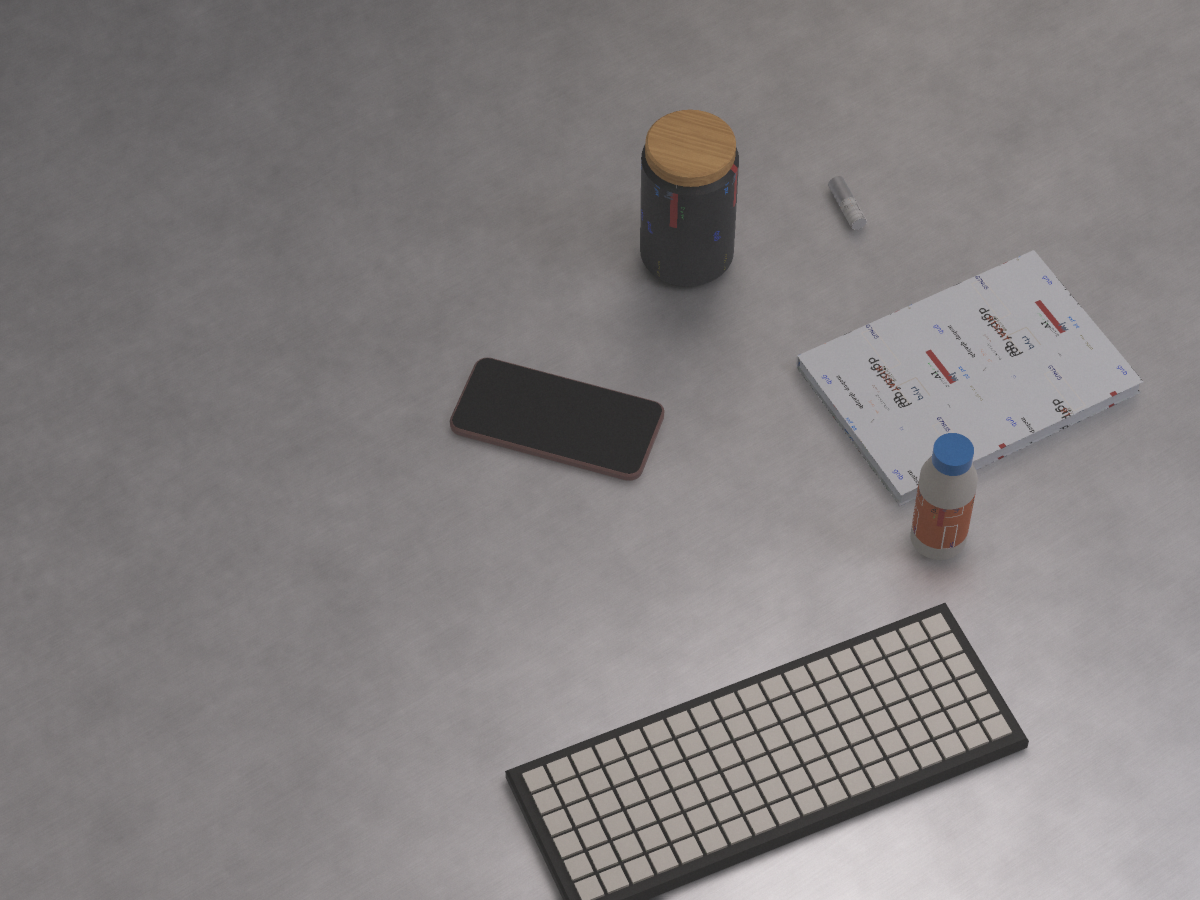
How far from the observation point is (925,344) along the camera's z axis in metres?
2.177

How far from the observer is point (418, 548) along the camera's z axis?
2083 millimetres

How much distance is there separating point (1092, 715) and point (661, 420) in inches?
16.17

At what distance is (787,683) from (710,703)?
0.060 metres

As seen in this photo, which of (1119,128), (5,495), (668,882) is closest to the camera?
(668,882)

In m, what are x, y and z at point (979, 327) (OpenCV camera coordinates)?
(0.306, -0.099, 2.187)

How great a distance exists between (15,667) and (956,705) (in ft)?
2.292

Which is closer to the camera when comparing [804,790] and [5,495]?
[804,790]

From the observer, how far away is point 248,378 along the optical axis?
7.149ft

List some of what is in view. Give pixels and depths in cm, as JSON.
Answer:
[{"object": "battery", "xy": [847, 203], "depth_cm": 226.6}, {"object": "phone", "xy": [557, 418], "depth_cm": 214.4}]

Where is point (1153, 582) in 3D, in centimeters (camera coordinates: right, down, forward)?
(42.1, 10.1, 206.2)

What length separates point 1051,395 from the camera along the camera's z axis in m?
2.147

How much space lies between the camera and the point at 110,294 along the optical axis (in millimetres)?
2230

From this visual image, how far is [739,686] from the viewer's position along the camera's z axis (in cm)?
199.4

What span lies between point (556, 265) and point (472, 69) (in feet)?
0.770

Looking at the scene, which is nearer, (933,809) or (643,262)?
(933,809)

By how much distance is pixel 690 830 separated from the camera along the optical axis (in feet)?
6.307

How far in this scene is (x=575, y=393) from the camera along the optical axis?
2.159 metres
